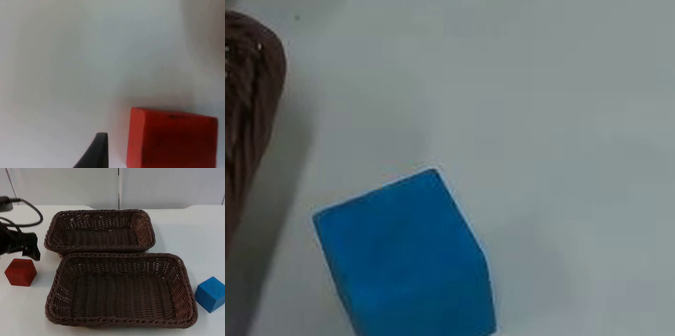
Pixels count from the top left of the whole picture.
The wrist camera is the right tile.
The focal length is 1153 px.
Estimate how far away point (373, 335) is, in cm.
40.8
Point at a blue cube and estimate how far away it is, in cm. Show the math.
Pixel: (407, 272)
Edges: (341, 301), (479, 242)
Span in pixels = sqrt((479 - 341)**2 + (301 - 242)**2) = 150 px
Real span ~ 5.2 cm
Depth = focal length * real span / span in pixels = 1153 * 5.2 / 150 = 40.0 cm
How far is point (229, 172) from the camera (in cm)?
41.9
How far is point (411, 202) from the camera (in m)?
0.427
